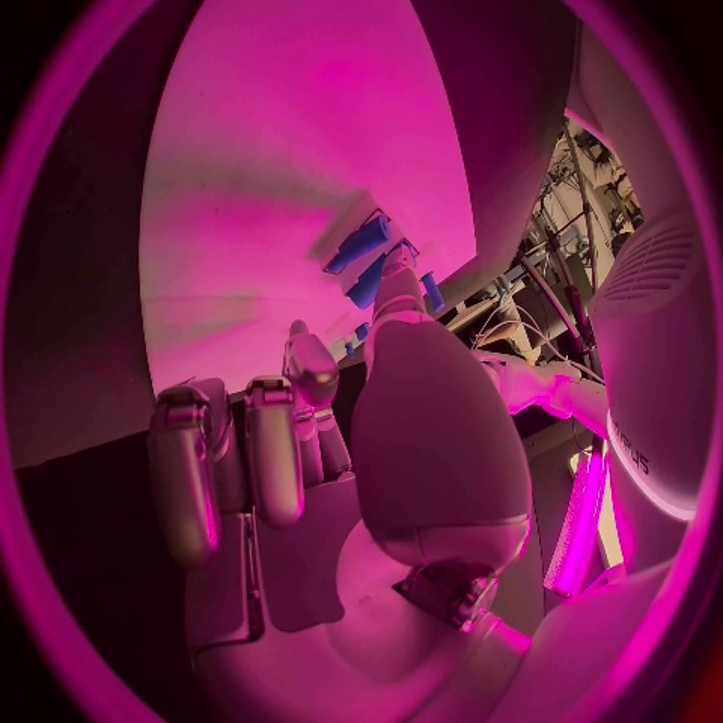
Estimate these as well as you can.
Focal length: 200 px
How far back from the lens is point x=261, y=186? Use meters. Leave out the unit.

0.078

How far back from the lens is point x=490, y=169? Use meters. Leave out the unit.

0.131

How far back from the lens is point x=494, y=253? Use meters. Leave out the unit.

0.349

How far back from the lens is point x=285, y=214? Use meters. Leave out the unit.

0.100

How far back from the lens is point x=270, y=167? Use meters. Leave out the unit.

0.073

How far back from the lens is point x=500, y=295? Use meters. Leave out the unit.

1.086

